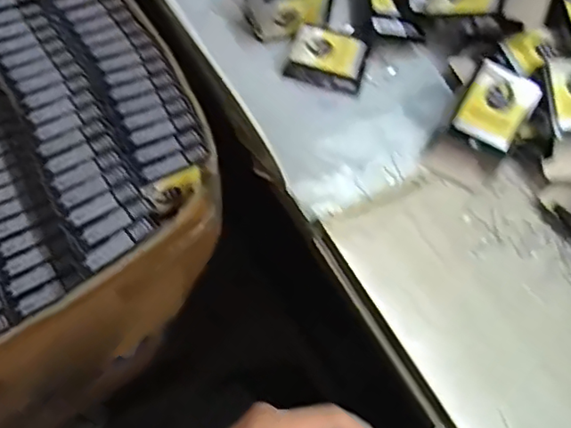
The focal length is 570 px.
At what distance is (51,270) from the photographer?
510 millimetres

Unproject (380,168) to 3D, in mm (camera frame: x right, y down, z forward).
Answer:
(82, -39, 497)

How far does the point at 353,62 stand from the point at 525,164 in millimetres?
175

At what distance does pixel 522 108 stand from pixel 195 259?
33.4 centimetres

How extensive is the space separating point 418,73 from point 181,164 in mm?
238

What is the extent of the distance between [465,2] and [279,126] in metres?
0.205

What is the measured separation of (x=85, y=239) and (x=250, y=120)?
6.88 inches

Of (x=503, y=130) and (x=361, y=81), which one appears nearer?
(x=503, y=130)

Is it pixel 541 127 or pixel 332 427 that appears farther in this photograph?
pixel 541 127

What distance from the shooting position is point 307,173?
489 millimetres

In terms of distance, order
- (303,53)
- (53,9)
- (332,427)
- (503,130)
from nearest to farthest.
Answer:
(332,427) → (503,130) → (303,53) → (53,9)

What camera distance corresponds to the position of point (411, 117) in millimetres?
527

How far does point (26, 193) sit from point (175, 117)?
16.4cm

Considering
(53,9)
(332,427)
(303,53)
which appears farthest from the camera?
(53,9)

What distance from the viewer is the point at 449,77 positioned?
55.0 centimetres

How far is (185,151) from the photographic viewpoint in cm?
51.8

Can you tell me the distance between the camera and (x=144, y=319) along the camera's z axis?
0.616 metres

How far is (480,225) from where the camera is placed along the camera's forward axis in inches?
18.88

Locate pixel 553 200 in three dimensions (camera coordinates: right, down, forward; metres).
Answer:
(0.220, -0.011, 0.482)

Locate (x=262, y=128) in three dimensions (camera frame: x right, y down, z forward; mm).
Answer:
(-21, -75, 505)

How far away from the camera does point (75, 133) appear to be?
51.5cm

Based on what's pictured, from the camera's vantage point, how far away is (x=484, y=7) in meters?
0.515

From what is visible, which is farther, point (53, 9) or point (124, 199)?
point (53, 9)
